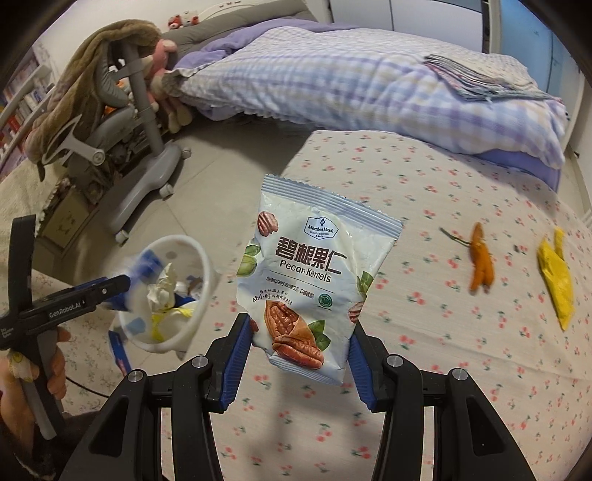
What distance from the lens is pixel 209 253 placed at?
0.695 metres

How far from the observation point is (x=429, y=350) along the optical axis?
17.4 centimetres

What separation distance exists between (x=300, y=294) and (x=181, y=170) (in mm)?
1186

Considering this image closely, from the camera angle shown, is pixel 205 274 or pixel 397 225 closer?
pixel 397 225

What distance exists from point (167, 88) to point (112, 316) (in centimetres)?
126.1

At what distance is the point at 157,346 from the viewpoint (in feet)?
0.800

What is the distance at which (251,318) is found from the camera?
11.2 cm

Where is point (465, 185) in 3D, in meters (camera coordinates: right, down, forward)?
(0.241, -0.108, 0.251)

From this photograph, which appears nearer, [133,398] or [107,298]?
[133,398]

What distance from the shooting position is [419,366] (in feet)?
0.555

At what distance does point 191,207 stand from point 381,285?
0.834 meters

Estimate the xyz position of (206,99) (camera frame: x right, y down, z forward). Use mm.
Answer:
(-432, -761, 817)

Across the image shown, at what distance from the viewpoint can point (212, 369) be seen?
0.071 m

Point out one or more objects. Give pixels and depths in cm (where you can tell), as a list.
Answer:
- orange peel (481, 264): 18.5 cm
- white pecan kernel bag (315, 273): 10.2 cm
- yellow wrapper (557, 281)
- purple checked duvet (352, 85): 37.1 cm
- bin (200, 259)
- cherry-print tablecloth (444, 333): 17.8 cm

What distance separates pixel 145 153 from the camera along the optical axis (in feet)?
3.937

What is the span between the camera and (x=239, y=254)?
0.280m

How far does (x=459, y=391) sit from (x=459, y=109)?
0.368 metres

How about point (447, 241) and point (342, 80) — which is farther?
point (342, 80)
